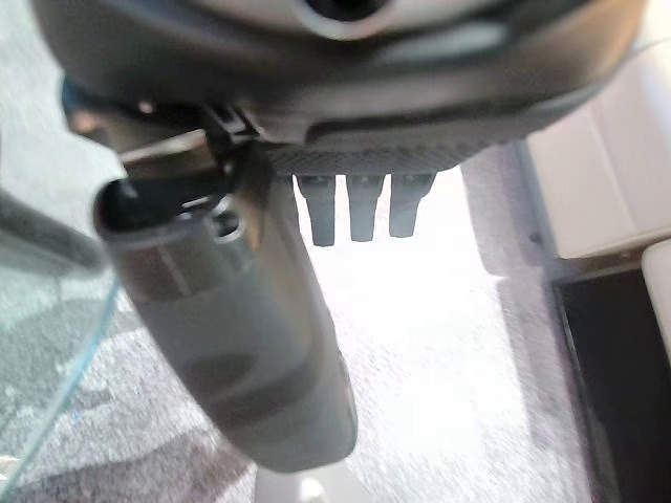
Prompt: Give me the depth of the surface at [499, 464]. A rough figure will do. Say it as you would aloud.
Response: Fifty-one centimetres

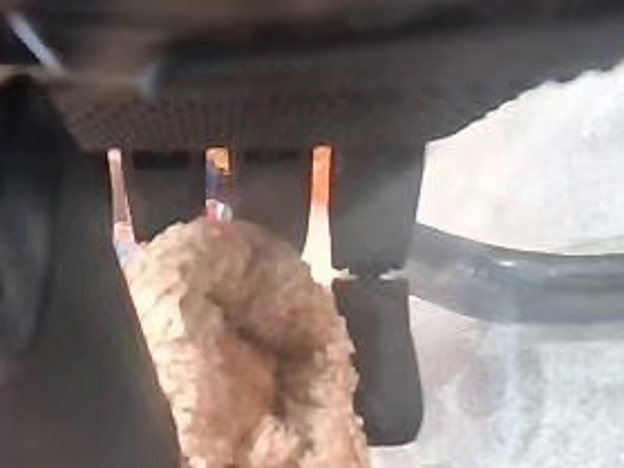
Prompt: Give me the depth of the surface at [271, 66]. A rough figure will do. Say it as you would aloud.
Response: Six centimetres

